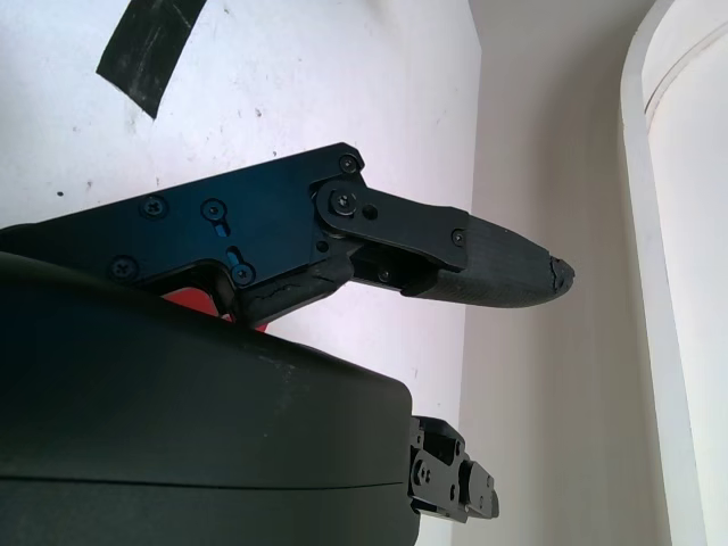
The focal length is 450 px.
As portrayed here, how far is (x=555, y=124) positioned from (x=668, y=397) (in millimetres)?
607

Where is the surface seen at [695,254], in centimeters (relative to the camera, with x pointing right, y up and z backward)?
(52.1, 3.3, -71.7)

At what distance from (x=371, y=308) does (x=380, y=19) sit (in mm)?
291

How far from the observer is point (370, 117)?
16.47 inches

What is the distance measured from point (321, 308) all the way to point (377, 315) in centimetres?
9.8

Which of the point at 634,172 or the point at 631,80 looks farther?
the point at 631,80

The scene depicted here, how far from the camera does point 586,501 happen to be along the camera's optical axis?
0.605 meters

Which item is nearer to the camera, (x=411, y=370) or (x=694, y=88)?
(x=411, y=370)

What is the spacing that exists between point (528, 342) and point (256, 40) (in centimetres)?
62.4

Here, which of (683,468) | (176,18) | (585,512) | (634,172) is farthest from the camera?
(634,172)

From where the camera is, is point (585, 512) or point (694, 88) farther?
point (694, 88)

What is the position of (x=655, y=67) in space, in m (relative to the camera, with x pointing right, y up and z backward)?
(0.509, 0.373, -0.799)

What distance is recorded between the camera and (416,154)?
1.756 feet

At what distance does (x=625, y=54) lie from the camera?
0.868 meters

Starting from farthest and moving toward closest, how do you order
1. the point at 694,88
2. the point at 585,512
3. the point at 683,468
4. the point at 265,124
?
1. the point at 694,88
2. the point at 585,512
3. the point at 683,468
4. the point at 265,124

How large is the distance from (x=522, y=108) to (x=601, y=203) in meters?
0.258

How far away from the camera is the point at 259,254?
82mm

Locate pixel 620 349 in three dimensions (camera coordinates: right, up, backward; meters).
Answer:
(0.384, -0.117, -0.691)

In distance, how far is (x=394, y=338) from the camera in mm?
452

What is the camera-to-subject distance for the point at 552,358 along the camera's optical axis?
71.5cm

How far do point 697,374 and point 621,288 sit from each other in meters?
0.167

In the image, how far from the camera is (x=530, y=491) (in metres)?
0.636

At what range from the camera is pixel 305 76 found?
31.8cm
